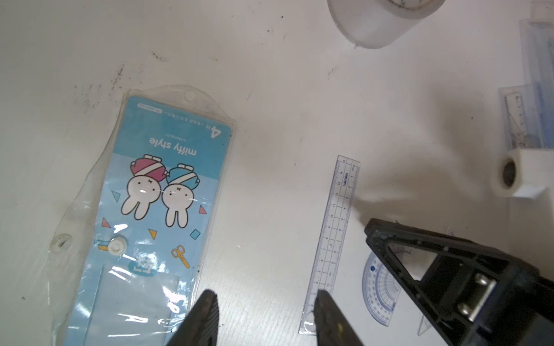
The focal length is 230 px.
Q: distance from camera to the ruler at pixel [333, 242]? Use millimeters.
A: around 223 millimeters
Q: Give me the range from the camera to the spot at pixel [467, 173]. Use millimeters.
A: around 271 millimeters
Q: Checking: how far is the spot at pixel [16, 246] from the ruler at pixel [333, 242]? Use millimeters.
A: around 255 millimeters
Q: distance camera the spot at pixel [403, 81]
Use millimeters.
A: around 246 millimeters
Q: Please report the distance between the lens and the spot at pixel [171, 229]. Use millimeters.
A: around 181 millimeters
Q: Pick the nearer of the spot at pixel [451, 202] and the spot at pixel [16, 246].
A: the spot at pixel [16, 246]
